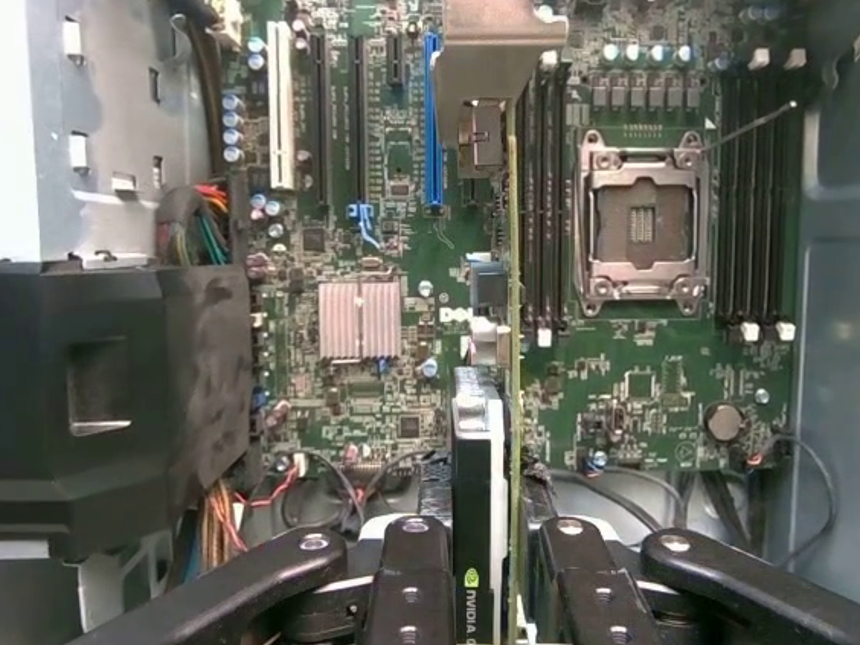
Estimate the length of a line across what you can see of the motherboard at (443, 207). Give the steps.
True size ≈ 30.3 cm
Opposite edges: (250, 215), (796, 194)
Apparent size = sqrt((796 - 250)^2 + (215 - 194)^2) = 546 px
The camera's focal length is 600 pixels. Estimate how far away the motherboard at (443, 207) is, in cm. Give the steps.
Depth = focal length * true size / apparent size = 600 * 30.3 / 546 = 33.3 cm
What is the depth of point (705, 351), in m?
0.344
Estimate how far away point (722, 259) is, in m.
0.337
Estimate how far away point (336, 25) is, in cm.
32.4
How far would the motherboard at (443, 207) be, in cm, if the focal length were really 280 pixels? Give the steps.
Depth = focal length * true size / apparent size = 280 * 30.3 / 546 = 15.5 cm
